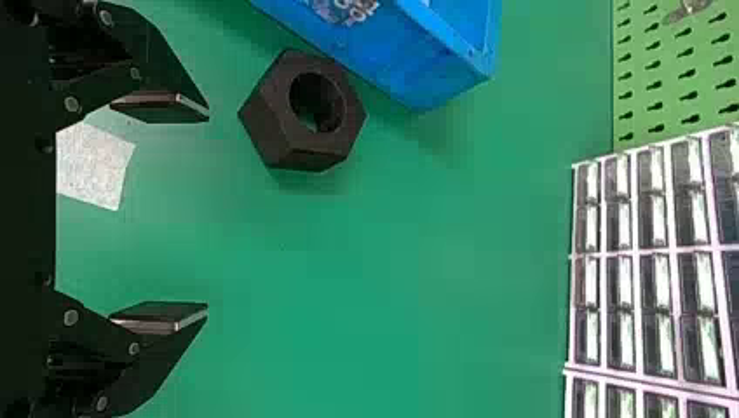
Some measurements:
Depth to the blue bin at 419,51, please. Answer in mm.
346 mm
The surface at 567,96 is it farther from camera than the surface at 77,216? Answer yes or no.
yes
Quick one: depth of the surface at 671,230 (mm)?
485 mm
